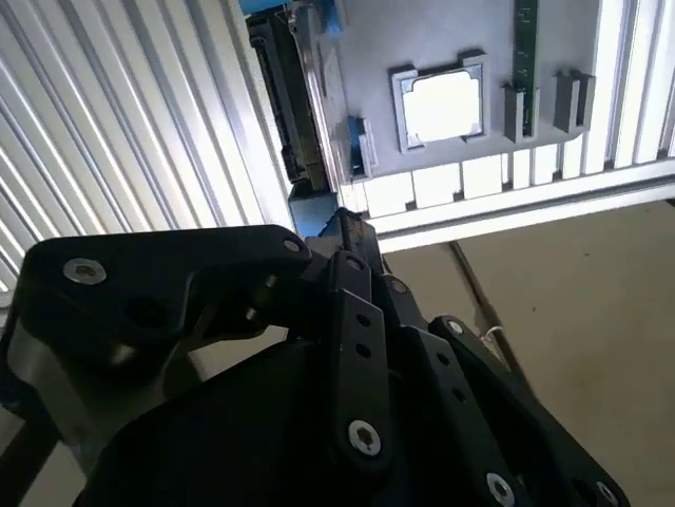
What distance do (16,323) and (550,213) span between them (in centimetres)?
36.9

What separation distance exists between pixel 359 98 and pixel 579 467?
0.861 feet

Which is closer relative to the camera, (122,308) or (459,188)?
(122,308)

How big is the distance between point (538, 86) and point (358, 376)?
0.882ft

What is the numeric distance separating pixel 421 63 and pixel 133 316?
0.876 ft

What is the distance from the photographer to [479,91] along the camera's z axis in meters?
0.285

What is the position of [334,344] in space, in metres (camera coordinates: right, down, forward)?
(0.000, 0.018, 0.082)

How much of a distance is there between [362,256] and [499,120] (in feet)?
0.713

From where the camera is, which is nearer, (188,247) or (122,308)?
(122,308)

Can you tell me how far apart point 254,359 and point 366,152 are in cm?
24.2

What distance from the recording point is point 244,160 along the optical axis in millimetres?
328

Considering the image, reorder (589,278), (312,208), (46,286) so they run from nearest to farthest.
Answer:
(46,286) → (312,208) → (589,278)

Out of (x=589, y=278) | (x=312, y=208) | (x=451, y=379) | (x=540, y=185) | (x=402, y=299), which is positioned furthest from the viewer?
(x=589, y=278)

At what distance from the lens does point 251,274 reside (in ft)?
0.332

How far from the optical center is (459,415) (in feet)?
0.253

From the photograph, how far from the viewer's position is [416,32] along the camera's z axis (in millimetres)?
271

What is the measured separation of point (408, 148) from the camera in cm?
30.8

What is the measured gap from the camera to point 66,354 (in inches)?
2.58

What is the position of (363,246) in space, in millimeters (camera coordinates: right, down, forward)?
(9, -2, 143)

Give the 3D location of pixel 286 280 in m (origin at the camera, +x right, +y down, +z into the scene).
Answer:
(-0.013, 0.008, 0.108)

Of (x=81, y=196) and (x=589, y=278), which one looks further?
(x=589, y=278)

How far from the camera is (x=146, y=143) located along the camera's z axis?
32.2 centimetres

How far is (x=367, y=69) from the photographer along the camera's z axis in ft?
0.930
